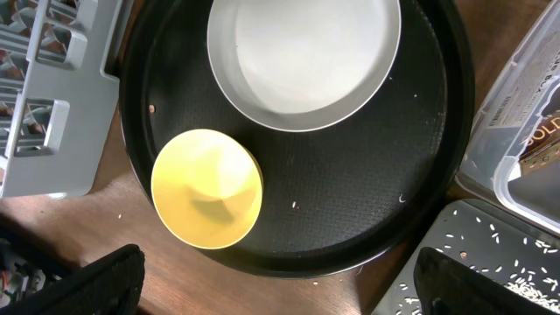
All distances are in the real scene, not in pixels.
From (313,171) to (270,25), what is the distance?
6.31 inches

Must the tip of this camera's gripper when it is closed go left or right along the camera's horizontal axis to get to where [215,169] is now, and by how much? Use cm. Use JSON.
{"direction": "left", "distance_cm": 7.0}

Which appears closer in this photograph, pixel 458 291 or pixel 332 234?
pixel 458 291

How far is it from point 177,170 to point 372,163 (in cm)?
20.8

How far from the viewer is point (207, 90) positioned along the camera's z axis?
322 mm

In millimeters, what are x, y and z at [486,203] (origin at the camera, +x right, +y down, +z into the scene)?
(196, 44, 263)

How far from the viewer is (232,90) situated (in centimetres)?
30.3

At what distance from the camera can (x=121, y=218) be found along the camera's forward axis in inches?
14.58

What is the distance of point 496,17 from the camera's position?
0.256 meters

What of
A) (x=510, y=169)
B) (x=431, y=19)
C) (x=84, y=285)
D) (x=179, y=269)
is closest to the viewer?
(x=84, y=285)

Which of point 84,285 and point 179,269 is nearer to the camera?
point 84,285

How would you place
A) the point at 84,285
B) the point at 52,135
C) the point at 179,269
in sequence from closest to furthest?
1. the point at 84,285
2. the point at 52,135
3. the point at 179,269

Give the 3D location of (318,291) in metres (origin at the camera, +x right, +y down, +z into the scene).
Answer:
(0.047, 0.152, 0.318)

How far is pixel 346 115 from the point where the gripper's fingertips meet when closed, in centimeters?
19.9

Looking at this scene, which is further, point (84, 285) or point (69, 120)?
point (69, 120)

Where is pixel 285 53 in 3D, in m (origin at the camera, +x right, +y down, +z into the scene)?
(0.009, -0.107, 0.296)

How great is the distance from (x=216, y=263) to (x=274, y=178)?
0.131m

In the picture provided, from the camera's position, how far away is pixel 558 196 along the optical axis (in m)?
0.252

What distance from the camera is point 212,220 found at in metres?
0.320

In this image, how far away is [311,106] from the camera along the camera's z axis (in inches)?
11.61

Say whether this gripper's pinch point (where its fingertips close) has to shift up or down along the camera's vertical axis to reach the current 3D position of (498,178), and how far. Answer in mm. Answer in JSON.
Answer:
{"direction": "up", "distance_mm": 21}

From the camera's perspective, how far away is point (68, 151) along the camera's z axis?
0.322 meters

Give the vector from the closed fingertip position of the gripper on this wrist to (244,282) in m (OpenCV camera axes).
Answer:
(-0.039, 0.115, 0.243)

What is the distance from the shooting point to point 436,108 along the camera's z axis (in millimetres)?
269

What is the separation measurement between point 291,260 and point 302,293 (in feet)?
0.148

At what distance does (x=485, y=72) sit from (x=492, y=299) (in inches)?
10.64

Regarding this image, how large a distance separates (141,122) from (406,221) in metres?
0.315
